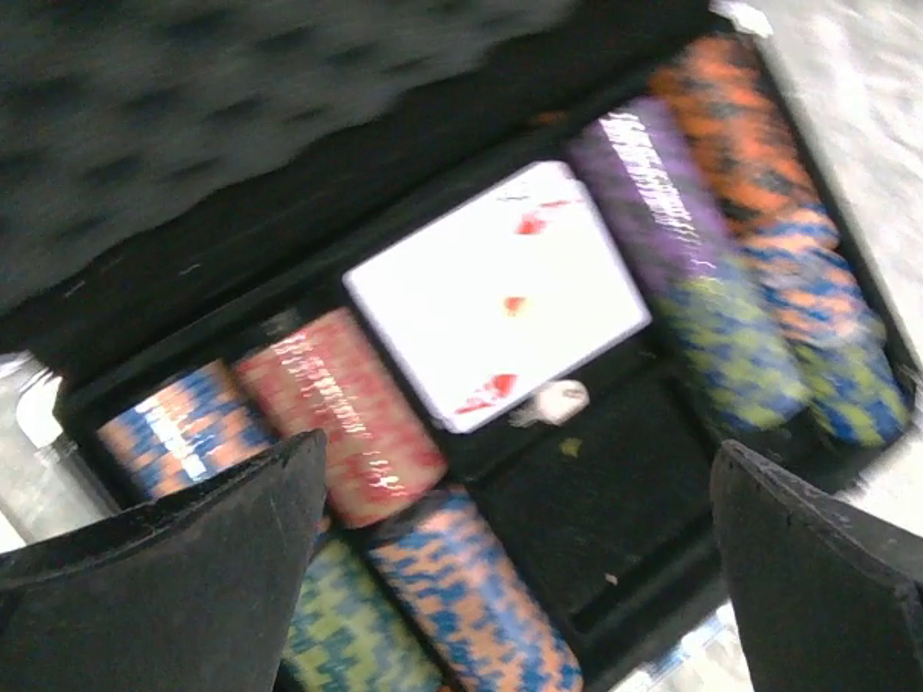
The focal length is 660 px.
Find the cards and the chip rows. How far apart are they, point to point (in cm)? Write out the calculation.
Cards: at (498, 293), depth ~ 24.7 cm
Chip rows: at (732, 314), depth ~ 25.6 cm
Difference in the image plane ~ 9.0 cm
Depth difference = 25.6 - 24.7 = 0.9 cm
Total distance = sqrt(difference in the image plane**2 + depth difference**2) = sqrt(9.0**2 + 0.9**2) = 9.0 cm
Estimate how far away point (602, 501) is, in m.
0.284
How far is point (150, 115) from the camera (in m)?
0.161
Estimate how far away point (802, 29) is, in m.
0.316
